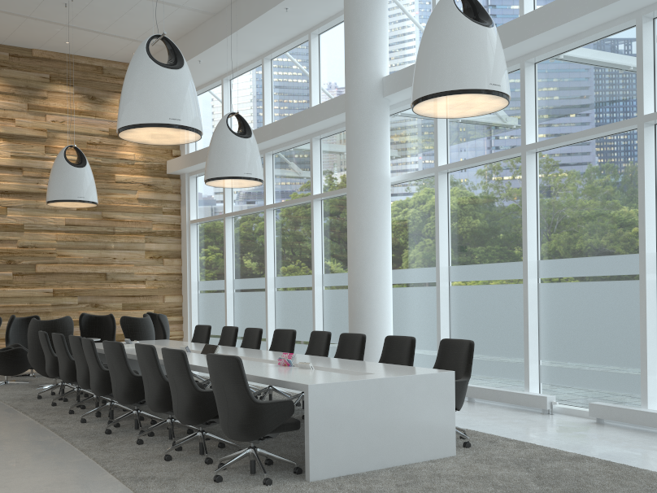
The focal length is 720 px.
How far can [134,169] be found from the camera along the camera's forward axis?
16287 millimetres

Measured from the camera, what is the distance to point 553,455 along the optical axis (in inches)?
241

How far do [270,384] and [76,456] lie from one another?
1.98m

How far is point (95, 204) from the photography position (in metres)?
12.7

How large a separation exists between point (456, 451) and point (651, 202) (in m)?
3.42

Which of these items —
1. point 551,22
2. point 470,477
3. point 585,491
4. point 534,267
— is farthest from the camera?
point 534,267

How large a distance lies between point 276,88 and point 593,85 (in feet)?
23.8

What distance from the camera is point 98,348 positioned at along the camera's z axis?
9608 millimetres

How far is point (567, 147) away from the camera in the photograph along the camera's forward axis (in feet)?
28.3

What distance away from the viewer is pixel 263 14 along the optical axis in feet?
40.7

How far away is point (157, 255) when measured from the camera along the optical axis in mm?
16427

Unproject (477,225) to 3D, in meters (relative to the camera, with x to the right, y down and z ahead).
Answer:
(2.00, -0.27, 9.83)

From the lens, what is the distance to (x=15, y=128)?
14.9 meters

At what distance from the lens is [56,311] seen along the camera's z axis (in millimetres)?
15131

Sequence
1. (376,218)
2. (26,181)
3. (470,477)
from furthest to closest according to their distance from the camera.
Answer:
(26,181)
(376,218)
(470,477)

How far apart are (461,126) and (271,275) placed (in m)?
5.40

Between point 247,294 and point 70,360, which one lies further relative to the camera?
point 247,294

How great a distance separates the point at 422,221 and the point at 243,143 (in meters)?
2.85

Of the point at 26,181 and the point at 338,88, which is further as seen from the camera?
the point at 26,181

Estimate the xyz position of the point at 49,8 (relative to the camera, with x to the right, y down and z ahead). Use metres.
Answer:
(-5.07, -4.31, 13.26)

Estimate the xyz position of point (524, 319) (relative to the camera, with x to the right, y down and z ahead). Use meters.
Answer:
(2.39, 0.90, 8.87)

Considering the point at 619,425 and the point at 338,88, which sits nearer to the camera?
the point at 619,425

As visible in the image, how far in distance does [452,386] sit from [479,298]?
12.3ft
